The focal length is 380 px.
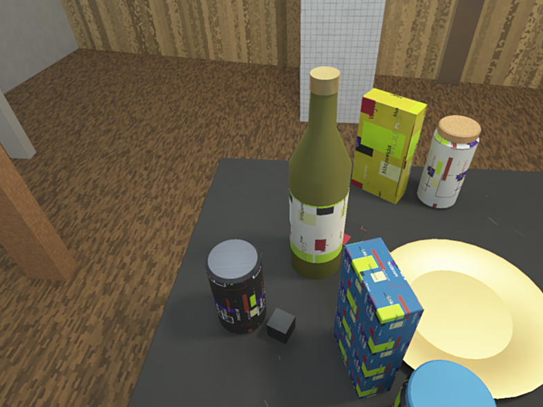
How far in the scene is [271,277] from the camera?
0.573 metres

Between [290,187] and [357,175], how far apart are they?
0.824 ft

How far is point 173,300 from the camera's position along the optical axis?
0.551 m

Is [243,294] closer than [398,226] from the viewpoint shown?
Yes

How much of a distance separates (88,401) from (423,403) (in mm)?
1321

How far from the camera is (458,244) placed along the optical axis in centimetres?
58.3

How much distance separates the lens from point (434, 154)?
602 millimetres

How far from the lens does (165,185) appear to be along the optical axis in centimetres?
210.3

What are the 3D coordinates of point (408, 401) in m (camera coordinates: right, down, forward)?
(0.120, 0.174, 0.337)

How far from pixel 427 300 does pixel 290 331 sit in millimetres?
196

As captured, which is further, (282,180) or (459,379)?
(282,180)

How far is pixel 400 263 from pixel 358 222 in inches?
4.19

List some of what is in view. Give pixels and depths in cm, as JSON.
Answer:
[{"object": "bottle", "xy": [319, 183], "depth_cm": 43.9}, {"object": "jar", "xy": [448, 160], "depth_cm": 58.9}, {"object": "box", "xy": [386, 143], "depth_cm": 61.3}, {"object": "can", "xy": [237, 285], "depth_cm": 42.9}]

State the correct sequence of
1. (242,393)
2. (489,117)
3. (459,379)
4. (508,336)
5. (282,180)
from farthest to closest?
1. (489,117)
2. (282,180)
3. (508,336)
4. (242,393)
5. (459,379)

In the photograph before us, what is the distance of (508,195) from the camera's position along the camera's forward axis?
676 millimetres

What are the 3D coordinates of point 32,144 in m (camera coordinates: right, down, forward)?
(-1.535, -0.379, 2.462)

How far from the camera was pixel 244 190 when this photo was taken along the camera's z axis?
71.8 cm

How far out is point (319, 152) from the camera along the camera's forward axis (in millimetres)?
426
